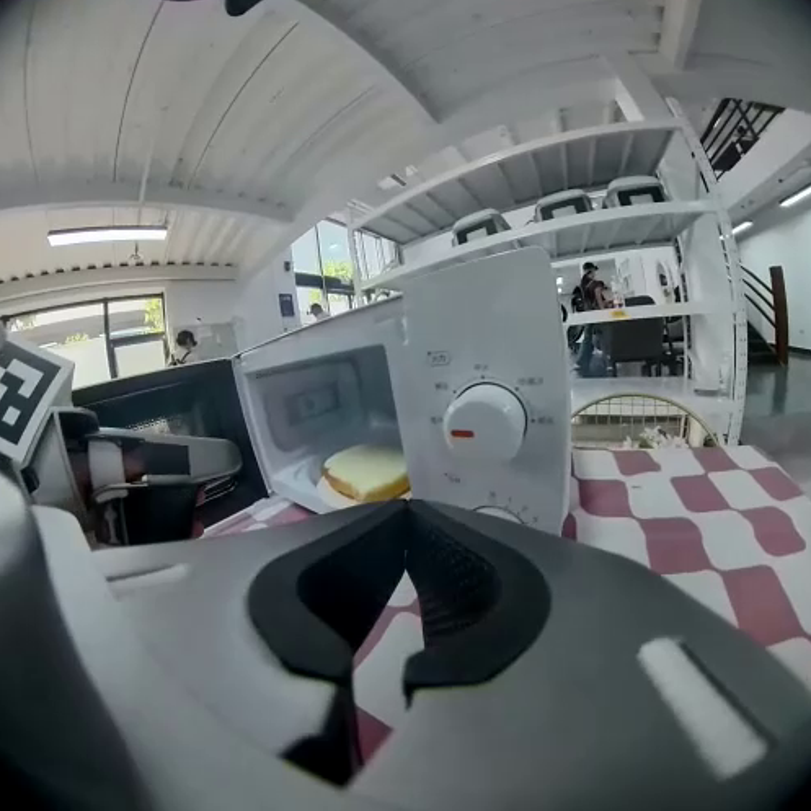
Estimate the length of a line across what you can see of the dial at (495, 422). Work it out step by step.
True span ≈ 3.7 cm
Opposite edges: (445, 414), (525, 428)
Apparent span = sqrt((525 - 445)^2 + (428 - 414)^2) = 81 px
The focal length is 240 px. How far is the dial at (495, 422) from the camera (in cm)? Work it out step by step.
Depth = focal length * true span / apparent span = 240 * 3.7 / 81 = 11.0 cm
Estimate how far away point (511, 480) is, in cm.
11.8
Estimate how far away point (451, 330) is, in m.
0.119
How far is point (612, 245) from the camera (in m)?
1.106
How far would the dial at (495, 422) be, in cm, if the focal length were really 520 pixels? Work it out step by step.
Depth = focal length * true span / apparent span = 520 * 3.7 / 81 = 23.8 cm
